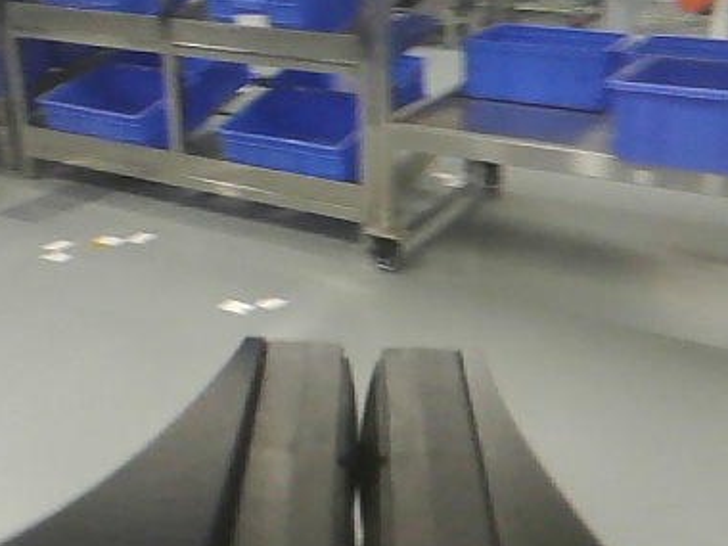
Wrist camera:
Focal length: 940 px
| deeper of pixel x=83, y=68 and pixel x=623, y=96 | pixel x=83, y=68 |
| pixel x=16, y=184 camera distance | 9.5ft |
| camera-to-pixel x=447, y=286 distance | 7.7ft |
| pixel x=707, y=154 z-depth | 6.3ft |
